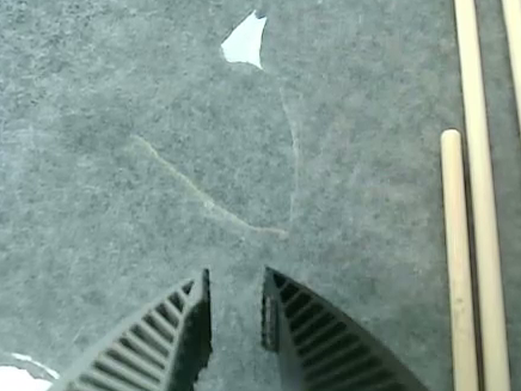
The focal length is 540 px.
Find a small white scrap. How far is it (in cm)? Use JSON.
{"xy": [240, 47], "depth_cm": 17.8}
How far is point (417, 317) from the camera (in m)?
0.152
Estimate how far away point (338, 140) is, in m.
0.167
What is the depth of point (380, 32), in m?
0.177
